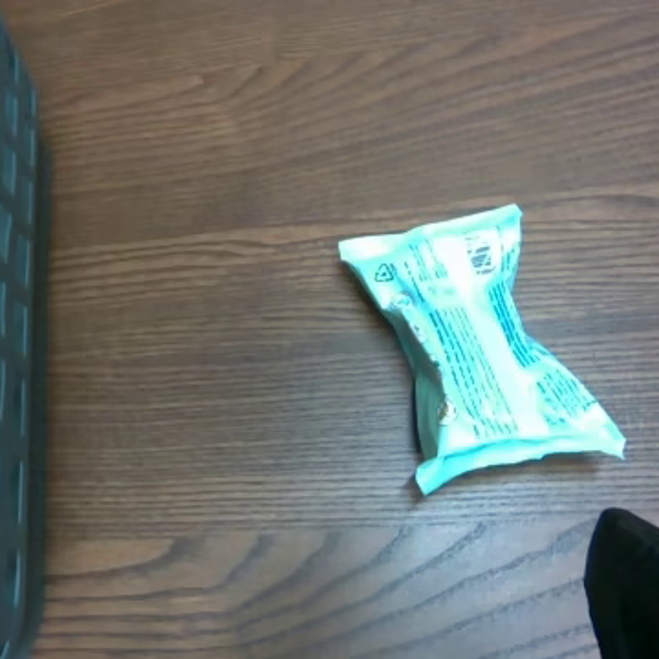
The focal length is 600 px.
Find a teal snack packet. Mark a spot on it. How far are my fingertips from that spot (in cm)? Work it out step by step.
Where the fingertips would meet: at (258, 541), depth ≈ 9.5 cm
Teal snack packet: at (478, 339), depth ≈ 25.2 cm
Ahead = object depth − fingertip depth = 25.2 − 9.5 = 15.7 cm
Right of the fingertips ≈ 9.2 cm
Down from the fingertips ≈ -3.0 cm
Straight-line distance = √(ahead² + right² + down²) = √(15.7² + 9.2² + (-3.0)²) = 18.4 cm
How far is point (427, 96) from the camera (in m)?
0.35
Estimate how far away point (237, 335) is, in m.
0.30
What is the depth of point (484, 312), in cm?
25.8
